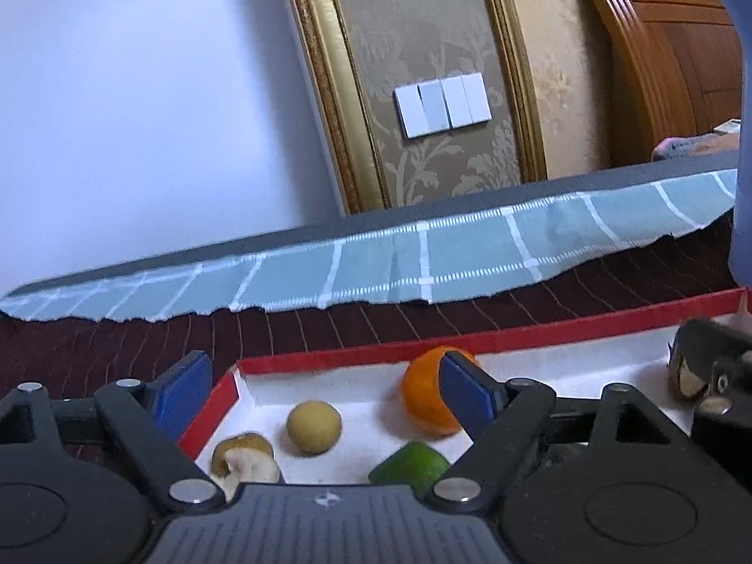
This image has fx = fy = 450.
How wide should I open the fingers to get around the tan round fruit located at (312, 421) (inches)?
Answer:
About 1.1 inches
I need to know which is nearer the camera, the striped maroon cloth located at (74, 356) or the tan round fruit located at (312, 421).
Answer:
The tan round fruit
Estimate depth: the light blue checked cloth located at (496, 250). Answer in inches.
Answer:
About 15.3 inches
